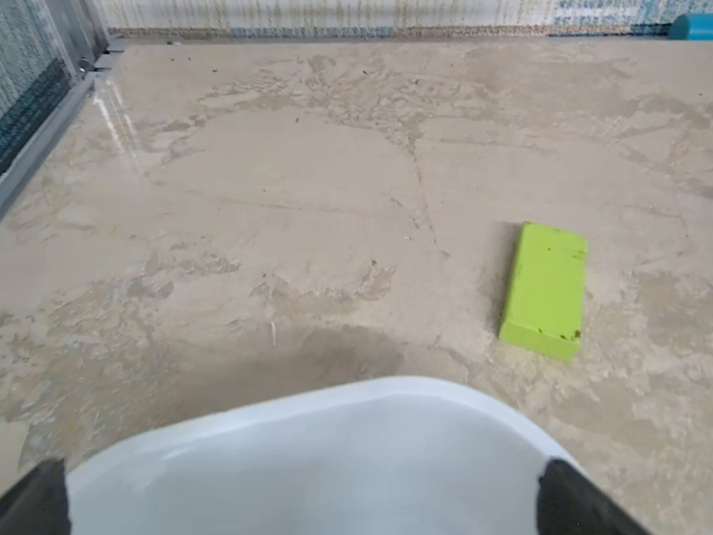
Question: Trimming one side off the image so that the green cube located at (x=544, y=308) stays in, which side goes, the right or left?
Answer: left

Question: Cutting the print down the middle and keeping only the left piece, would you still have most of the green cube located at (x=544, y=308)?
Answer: no

